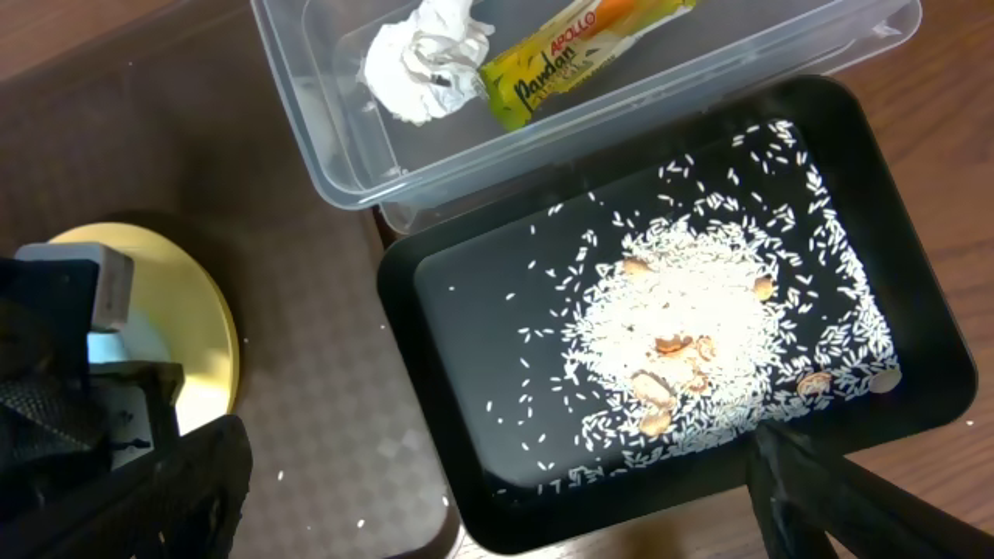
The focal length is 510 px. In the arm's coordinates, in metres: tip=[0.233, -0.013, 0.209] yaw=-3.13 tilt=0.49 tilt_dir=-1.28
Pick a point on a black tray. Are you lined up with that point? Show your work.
Black tray: pixel (516, 525)
Spot straight below the gripper: (545, 347)
Error right in the picture ~ -0.016 m
Error up in the picture ~ -0.104 m
Picture right, in the arm's axes = (cos(yaw), sin(yaw)) = (cos(-3.13), sin(-3.13)) = (-1.000, -0.012)
Picture up, in the arm's axes = (-sin(yaw), cos(yaw)) = (0.012, -1.000)
Move = error right * picture right + error up * picture up = -0.016 * (-1.000, -0.012) + (-0.104) * (0.012, -1.000) = (0.015, 0.104) m
Goal = tip + move = (0.233, -0.013) + (0.015, 0.104) = (0.248, 0.091) m
Length of the move = sqrt(0.015**2 + 0.104**2) = 0.105 m
Lined up (within 0.02 m)? 0.105 >= 0.02, so no
